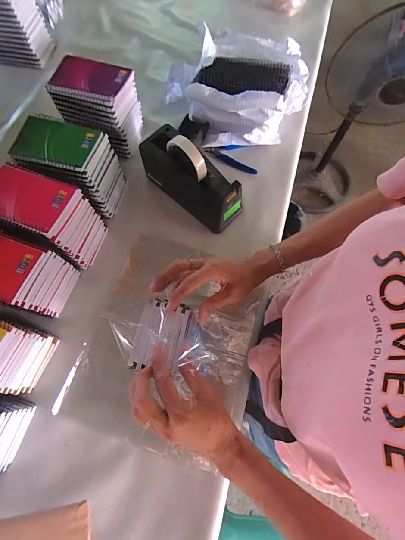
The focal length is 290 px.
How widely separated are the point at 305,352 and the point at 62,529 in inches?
15.93

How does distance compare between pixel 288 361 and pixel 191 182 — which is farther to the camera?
pixel 191 182

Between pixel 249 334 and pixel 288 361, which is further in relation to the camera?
pixel 249 334

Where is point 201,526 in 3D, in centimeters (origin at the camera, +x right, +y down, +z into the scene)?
(-0.1, 35.5, 39.9)

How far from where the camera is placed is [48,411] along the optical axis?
1.447 feet

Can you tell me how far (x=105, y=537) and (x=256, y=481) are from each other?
251 millimetres

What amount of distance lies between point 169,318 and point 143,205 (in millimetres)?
302

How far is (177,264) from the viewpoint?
390 millimetres

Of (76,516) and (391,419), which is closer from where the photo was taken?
(391,419)

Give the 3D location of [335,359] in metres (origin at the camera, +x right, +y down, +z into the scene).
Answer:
(0.116, 0.078, 0.250)

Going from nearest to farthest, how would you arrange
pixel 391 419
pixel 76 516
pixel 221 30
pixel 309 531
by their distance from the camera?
1. pixel 391 419
2. pixel 309 531
3. pixel 76 516
4. pixel 221 30

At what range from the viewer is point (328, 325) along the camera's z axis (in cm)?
27.1

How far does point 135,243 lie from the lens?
1.791 ft

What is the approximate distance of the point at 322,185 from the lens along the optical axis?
4.658ft

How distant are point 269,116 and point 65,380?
58.0cm

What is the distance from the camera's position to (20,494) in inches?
15.81

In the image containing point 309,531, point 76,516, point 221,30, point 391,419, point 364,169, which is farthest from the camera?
point 364,169

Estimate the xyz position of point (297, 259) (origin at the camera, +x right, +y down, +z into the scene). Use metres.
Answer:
(0.134, -0.015, 0.409)

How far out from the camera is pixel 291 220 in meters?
1.07

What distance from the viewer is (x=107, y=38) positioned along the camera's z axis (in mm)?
724

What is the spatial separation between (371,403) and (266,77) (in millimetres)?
566

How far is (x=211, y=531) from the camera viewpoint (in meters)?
0.40

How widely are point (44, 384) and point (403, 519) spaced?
1.536 ft
